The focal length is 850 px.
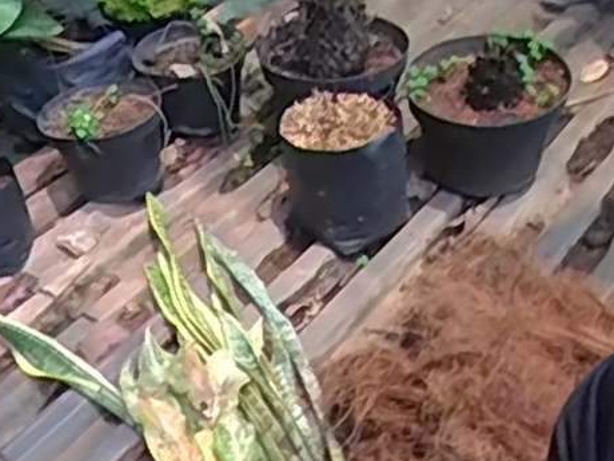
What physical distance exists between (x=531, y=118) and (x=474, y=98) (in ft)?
0.262

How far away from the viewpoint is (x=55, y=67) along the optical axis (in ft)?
3.992

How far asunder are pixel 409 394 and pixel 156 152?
2.009 feet

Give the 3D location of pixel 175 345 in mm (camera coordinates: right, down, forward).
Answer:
(-155, 136, 994)

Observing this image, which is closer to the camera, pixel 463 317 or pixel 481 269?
pixel 463 317

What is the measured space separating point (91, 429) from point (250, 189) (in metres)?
0.412

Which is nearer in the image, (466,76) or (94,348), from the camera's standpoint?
(94,348)

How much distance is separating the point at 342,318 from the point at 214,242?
193 mm

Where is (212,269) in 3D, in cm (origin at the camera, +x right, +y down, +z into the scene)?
(-11.7, 4.8, 105.1)

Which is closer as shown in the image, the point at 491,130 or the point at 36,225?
the point at 491,130

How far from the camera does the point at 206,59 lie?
1.267 m

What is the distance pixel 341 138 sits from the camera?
1065mm

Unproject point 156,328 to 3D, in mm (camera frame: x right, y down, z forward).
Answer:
(-178, 116, 999)

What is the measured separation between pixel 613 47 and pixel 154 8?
2.684 ft

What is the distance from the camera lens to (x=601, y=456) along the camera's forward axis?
0.447 m

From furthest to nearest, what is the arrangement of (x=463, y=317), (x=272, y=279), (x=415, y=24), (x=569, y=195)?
(x=415, y=24)
(x=569, y=195)
(x=272, y=279)
(x=463, y=317)

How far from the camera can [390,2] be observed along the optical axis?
67.76 inches

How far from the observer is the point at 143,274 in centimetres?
112.0

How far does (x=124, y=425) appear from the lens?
924 mm

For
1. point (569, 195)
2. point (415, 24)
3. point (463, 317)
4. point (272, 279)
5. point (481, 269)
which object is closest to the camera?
point (463, 317)

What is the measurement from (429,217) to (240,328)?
1.115ft

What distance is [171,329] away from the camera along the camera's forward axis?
1006 mm

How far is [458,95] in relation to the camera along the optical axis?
1139 millimetres
